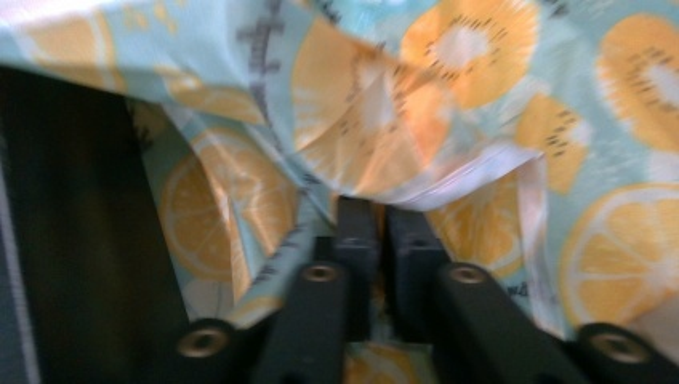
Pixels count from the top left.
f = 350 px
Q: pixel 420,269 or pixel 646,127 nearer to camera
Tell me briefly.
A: Pixel 420,269 is closer.
